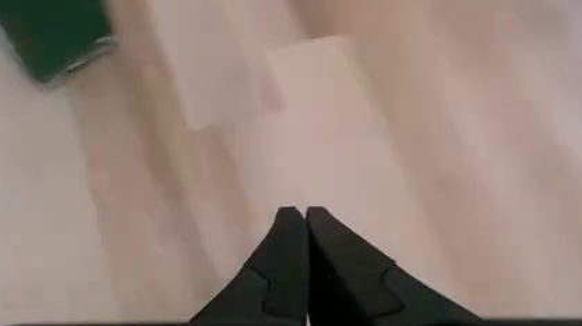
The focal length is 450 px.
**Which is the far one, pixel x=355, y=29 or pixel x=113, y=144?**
pixel x=355, y=29

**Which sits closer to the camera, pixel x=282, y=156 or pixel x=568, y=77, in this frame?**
pixel x=282, y=156

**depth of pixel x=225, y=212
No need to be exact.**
19 centimetres

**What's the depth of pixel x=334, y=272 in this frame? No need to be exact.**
8 centimetres

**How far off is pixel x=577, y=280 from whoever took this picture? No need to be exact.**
21 centimetres

